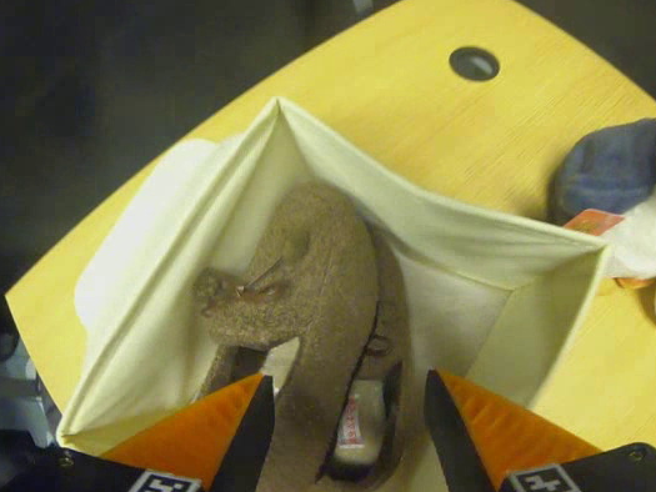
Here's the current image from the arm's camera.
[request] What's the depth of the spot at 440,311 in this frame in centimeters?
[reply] 32.0 cm
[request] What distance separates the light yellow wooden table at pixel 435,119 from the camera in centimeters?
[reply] 37.6 cm
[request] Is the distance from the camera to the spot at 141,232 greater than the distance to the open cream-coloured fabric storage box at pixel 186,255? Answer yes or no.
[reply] yes
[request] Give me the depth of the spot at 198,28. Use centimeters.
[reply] 61.8 cm
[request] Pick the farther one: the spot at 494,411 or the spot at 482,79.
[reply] the spot at 482,79
